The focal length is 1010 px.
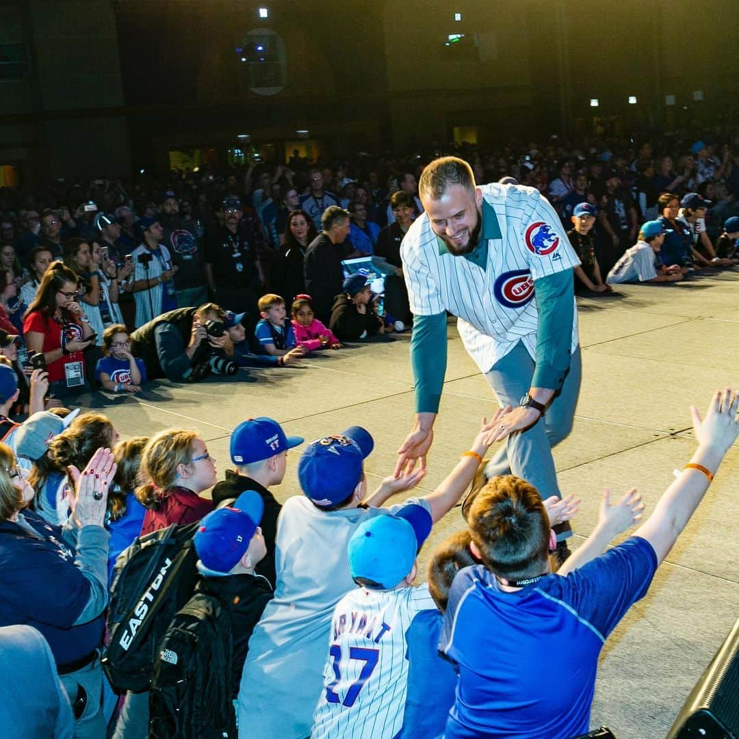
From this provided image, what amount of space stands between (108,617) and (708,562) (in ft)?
9.36

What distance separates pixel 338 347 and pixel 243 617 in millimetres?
7220

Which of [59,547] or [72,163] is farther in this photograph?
[72,163]

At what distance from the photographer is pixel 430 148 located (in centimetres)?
2664

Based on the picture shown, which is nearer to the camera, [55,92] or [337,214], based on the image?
[337,214]

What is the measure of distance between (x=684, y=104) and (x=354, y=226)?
23984mm

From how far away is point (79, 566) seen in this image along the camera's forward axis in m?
3.31

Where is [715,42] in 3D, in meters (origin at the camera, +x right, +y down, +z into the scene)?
(11.09, -10.47, 32.34)

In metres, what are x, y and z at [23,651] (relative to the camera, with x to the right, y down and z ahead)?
(-0.80, 0.65, 2.35)

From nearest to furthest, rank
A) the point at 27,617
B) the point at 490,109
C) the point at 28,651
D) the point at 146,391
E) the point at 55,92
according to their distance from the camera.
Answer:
the point at 28,651 < the point at 27,617 < the point at 146,391 < the point at 55,92 < the point at 490,109

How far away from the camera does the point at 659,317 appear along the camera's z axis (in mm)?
10734

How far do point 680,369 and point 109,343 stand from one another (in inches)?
192

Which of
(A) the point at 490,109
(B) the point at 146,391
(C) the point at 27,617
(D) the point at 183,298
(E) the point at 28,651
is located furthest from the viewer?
(A) the point at 490,109

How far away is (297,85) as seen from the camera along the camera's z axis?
28.4m

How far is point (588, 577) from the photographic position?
251cm

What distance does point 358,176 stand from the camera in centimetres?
2055

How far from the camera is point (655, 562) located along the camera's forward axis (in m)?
2.62

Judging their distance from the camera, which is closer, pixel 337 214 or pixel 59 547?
pixel 59 547

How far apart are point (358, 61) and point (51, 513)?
86.3 ft

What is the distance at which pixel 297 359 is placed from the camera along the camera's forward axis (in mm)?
9773

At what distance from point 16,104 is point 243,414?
19218 mm

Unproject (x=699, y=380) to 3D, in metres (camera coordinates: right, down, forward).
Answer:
(2.65, 0.09, 8.09)

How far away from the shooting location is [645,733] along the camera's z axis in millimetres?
3475
